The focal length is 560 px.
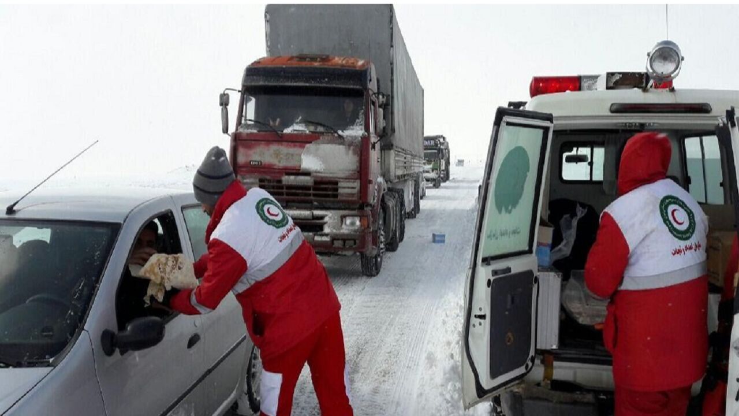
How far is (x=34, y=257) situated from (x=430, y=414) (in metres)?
2.94

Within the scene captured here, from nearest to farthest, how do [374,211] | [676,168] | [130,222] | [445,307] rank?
[130,222] → [676,168] → [445,307] → [374,211]

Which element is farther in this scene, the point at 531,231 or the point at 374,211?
the point at 374,211

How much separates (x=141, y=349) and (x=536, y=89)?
292 cm

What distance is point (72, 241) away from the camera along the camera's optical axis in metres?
2.75

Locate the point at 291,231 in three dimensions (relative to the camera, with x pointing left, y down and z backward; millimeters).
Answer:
(436, 130, -3129)

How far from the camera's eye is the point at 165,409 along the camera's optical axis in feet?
9.14

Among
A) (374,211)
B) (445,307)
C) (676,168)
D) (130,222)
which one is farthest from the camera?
(374,211)

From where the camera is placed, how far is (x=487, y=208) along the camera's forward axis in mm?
3031

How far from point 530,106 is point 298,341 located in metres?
2.02

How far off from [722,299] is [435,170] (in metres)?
30.1

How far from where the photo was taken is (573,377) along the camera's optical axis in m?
3.45

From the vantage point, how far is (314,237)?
848 cm

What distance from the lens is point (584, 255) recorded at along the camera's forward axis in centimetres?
480

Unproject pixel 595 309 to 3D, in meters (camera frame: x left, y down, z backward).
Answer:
(-1.52, 0.68, -3.77)

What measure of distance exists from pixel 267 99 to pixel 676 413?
6919 millimetres

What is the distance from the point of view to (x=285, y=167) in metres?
8.23

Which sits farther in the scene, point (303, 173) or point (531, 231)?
point (303, 173)

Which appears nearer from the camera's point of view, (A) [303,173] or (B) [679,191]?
(B) [679,191]

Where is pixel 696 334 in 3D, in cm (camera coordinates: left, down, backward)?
(-167, 65, -287)

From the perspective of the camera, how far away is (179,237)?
340cm

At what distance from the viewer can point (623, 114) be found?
3316mm

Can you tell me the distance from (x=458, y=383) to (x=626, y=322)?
7.19 feet
